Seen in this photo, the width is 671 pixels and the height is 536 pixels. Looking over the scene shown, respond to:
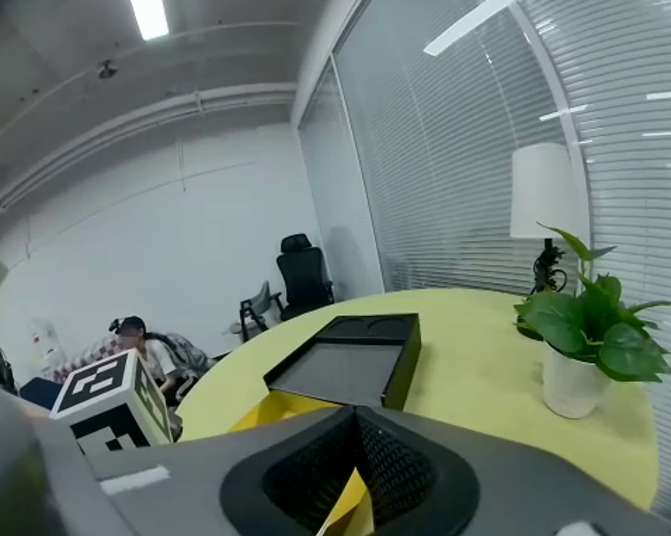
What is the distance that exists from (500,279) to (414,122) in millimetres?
746

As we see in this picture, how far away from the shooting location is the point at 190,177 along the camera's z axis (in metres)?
2.09

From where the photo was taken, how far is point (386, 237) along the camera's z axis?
123.6 centimetres

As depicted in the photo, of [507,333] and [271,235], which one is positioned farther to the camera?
[271,235]

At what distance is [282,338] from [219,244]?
1959mm

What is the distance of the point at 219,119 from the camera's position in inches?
84.24

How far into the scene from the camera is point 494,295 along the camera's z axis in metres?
0.59

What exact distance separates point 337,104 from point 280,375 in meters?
1.69

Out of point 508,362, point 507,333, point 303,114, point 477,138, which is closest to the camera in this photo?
point 508,362

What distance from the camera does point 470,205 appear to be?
68.1cm

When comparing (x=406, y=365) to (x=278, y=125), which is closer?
(x=406, y=365)

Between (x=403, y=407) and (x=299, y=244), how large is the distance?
2178mm

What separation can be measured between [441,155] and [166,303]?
9.119 ft

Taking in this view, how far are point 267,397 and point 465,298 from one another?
2.165 feet

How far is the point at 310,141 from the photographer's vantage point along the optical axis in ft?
6.39

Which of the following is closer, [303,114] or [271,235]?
[303,114]

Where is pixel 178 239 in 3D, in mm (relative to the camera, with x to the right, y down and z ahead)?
(-1705, -350, 2088)

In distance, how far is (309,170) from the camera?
7.167 ft

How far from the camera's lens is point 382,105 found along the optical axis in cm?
96.1

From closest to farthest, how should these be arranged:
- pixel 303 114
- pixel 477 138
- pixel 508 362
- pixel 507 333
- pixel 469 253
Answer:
pixel 508 362 → pixel 507 333 → pixel 477 138 → pixel 469 253 → pixel 303 114

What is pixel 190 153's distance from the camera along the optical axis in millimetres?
2077

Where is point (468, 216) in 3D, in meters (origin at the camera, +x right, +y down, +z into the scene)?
(0.489, -0.204, 0.703)

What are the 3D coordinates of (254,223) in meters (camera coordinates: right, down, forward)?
(-0.884, -0.493, 2.289)
